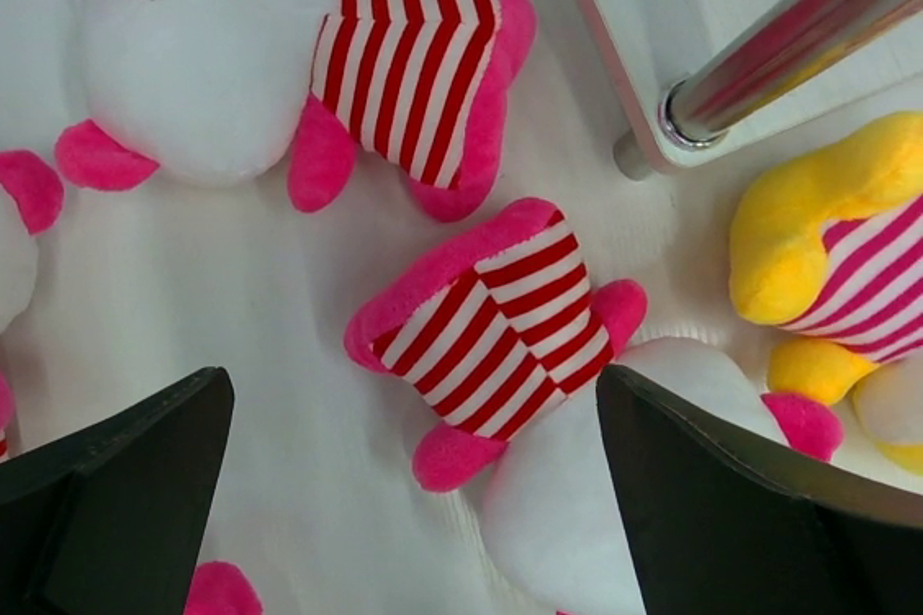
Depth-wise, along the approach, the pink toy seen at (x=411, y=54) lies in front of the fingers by 143 millimeters.
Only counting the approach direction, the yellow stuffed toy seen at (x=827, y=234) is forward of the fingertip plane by 108 millimeters.
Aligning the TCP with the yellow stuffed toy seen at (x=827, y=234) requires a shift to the right.
